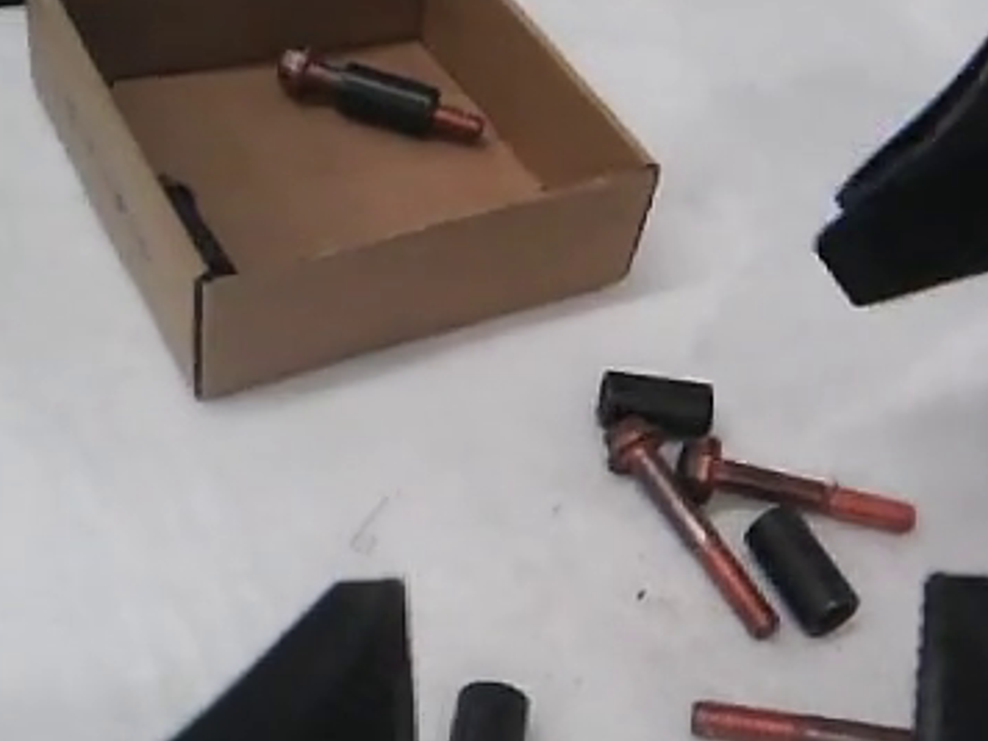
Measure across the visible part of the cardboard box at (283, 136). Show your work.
Physical size ≈ 15.4 cm
Opposite edges: (87, 192), (560, 58)
Size in pixels = √((560 - 87)² + (192 - 58)²) = 492 px
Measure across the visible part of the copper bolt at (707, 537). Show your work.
Physical size ≈ 7.4 cm
Opposite edges: (614, 424), (778, 623)
Size in pixels = √((778 - 614)² + (623 - 424)²) = 258 px
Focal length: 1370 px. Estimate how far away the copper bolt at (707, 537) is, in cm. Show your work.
Depth = focal length × physical size / size in pixels = 1370 × 7.4 / 258 = 39.3 cm
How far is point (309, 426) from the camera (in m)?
0.386
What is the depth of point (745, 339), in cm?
45.5
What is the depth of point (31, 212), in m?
0.419
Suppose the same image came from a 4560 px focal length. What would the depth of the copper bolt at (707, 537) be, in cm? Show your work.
Depth = focal length × physical size / size in pixels = 4560 × 7.4 / 258 = 130.8 cm
